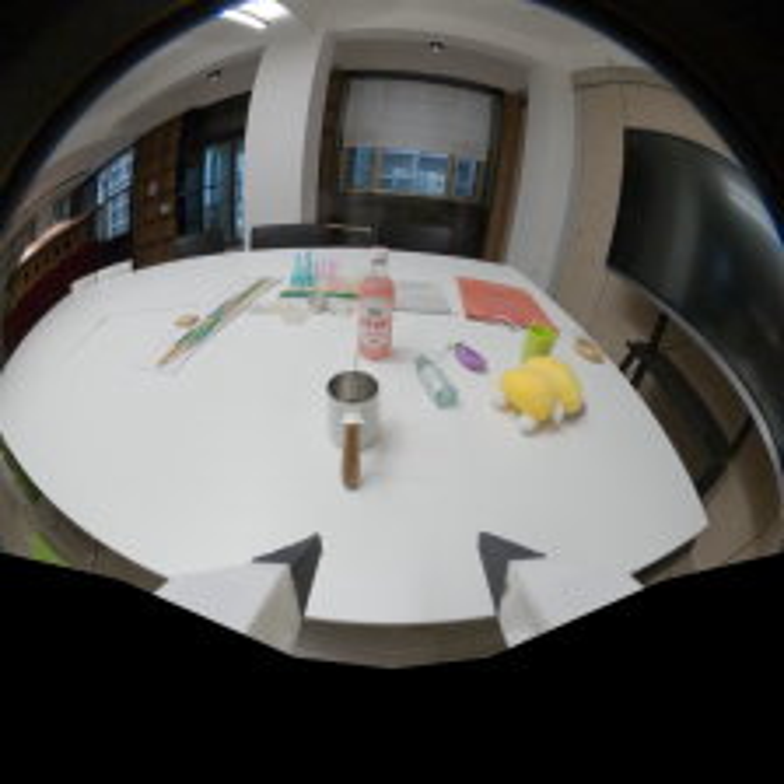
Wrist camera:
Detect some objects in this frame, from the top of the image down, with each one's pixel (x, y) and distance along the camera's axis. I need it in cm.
1. black chair: [337, 232], 441.4 cm
2. black chair: [393, 236], 174.6 cm
3. black chair: [267, 236], 155.9 cm
4. black chair: [208, 243], 173.5 cm
5. pink drink bottle: [376, 292], 51.8 cm
6. orange folder: [484, 302], 89.4 cm
7. green cup: [537, 337], 58.0 cm
8. purple toy eggplant: [470, 358], 60.0 cm
9. clear plastic bottle: [432, 376], 52.0 cm
10. yellow plush toy: [540, 390], 44.9 cm
11. metal cup with wooden handle: [351, 442], 35.2 cm

